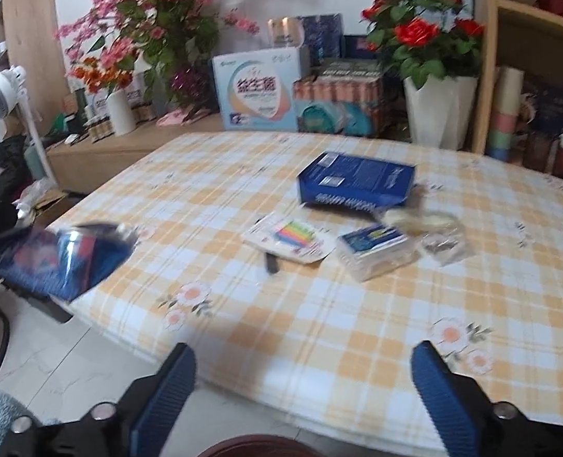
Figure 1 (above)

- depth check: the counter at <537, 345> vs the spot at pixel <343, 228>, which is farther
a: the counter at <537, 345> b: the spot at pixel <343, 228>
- b
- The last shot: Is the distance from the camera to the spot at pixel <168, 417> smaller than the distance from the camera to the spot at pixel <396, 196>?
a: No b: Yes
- b
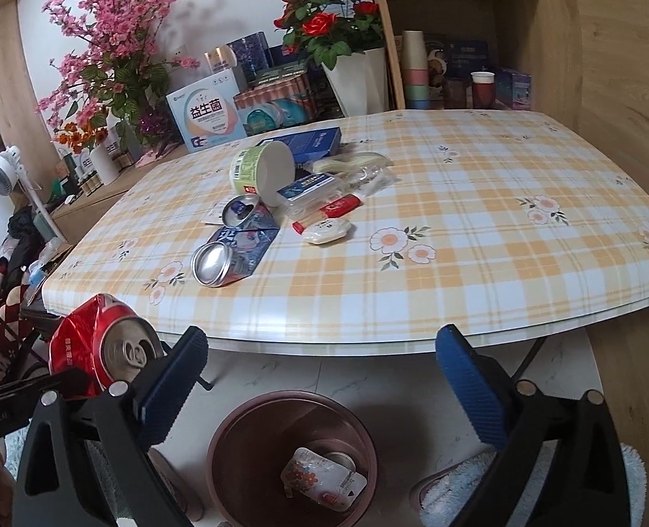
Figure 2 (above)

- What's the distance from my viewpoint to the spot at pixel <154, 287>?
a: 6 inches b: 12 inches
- b
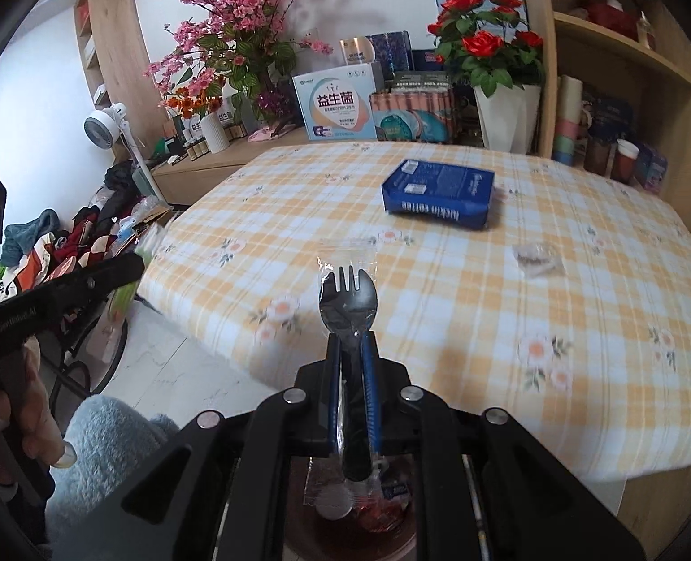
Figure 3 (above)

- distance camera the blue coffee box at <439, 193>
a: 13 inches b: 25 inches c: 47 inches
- a
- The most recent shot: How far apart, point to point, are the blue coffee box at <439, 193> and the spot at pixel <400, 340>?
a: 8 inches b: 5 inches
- a
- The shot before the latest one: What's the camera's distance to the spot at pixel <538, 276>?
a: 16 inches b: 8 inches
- b
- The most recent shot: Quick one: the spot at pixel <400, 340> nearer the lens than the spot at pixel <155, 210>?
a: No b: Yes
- b
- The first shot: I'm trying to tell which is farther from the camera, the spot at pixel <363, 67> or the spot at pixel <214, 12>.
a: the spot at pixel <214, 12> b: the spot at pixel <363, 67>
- a
